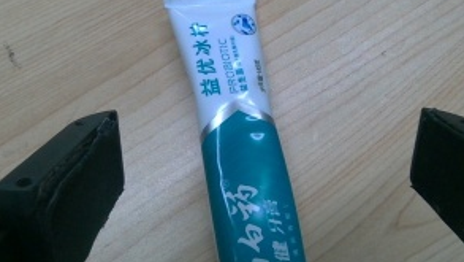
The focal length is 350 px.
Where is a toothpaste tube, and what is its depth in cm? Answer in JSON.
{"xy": [212, 19], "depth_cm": 16.3}
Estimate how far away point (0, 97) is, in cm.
17.3
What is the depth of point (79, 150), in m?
0.074
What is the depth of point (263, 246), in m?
0.126
